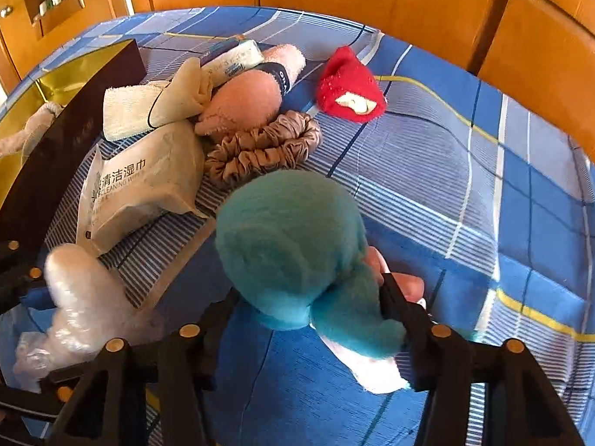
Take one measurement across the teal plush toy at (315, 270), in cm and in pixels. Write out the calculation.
Actual size ≈ 4.6 cm
Endpoints: (244, 298), (366, 251)
Apparent size = sqrt((366 - 244)^2 + (298 - 251)^2) = 131 px
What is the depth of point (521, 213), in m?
0.177
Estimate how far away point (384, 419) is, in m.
0.101
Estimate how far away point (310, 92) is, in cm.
22.1
